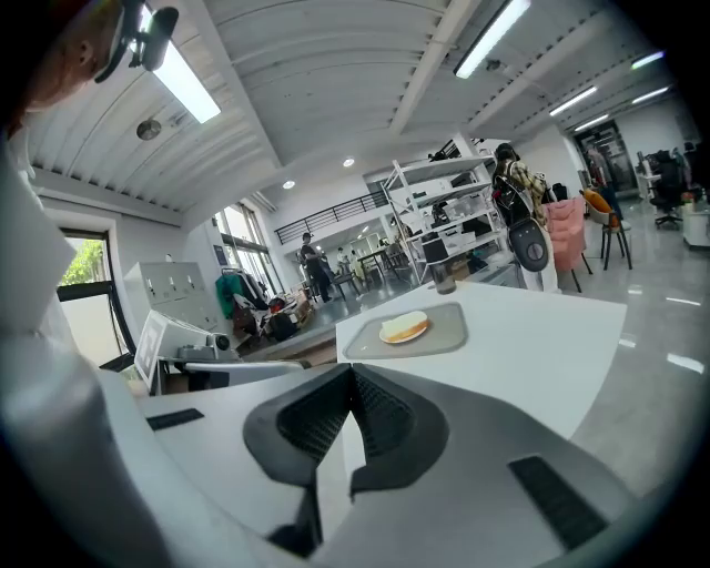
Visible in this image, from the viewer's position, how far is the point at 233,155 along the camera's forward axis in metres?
1.567

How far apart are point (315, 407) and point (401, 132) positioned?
11.338ft

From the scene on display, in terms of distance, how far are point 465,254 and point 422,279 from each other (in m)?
0.737

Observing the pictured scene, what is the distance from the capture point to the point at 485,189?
2228 millimetres

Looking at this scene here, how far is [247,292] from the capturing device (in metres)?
2.768

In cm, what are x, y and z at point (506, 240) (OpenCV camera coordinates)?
(281.3, -78.9, 246.2)

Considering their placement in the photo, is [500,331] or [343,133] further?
[343,133]

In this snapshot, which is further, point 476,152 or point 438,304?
point 476,152

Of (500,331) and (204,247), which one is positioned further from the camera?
(204,247)

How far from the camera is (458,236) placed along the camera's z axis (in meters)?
1.910

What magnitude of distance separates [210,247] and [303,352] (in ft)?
9.069

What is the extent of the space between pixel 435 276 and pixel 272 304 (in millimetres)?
2939

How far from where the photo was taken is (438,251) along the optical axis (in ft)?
1.944

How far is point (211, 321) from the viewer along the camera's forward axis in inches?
66.08

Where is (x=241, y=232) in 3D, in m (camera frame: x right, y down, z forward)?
(-3.802, -1.669, 4.852)

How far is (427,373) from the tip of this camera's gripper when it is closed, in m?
0.280

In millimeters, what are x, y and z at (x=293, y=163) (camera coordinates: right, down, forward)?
(-905, -1735, 2071)

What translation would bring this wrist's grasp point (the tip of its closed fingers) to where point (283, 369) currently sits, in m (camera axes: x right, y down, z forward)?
(-0.048, 0.014, 0.008)

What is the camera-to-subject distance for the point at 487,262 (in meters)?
2.315

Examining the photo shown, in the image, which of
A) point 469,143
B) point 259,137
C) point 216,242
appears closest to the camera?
point 259,137

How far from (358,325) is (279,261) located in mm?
5299

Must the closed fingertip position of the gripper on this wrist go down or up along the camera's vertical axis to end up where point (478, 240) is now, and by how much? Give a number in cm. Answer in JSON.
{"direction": "up", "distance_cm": 68.7}

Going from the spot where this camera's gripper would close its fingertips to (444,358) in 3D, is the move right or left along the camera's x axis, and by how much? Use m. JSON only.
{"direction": "right", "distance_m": 0.196}

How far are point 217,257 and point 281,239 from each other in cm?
259.5

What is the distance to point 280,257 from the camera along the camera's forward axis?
5258 millimetres

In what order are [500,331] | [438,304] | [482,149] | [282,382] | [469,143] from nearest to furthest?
1. [282,382]
2. [500,331]
3. [438,304]
4. [482,149]
5. [469,143]

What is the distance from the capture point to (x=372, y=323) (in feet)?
2.147
